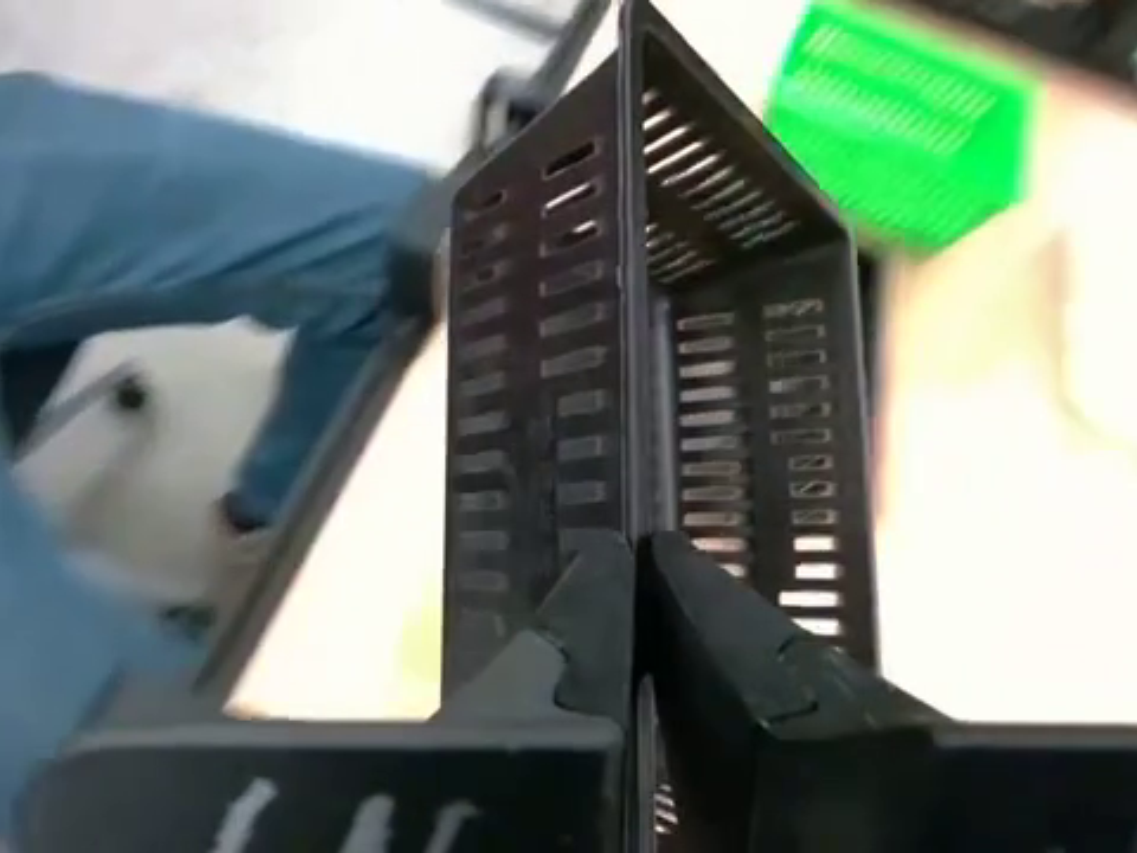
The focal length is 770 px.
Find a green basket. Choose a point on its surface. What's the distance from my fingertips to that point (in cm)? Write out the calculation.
Where the fingertips would meet: pixel (631, 560), depth ≈ 10.9 cm
Green basket: pixel (894, 114), depth ≈ 48.6 cm
Ahead = object depth - fingertip depth = 48.6 - 10.9 = 37.7 cm
Right of the fingertips ≈ 20.5 cm
Down from the fingertips ≈ -22.0 cm
Total distance = √(ahead² + right² + down²) = √(37.7² + 20.5² + (-22.0)²) = 48.2 cm
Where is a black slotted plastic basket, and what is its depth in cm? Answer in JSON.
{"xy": [636, 463], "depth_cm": 11.3}
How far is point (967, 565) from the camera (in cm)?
35.1
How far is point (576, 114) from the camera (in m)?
0.136
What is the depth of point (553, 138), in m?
0.139
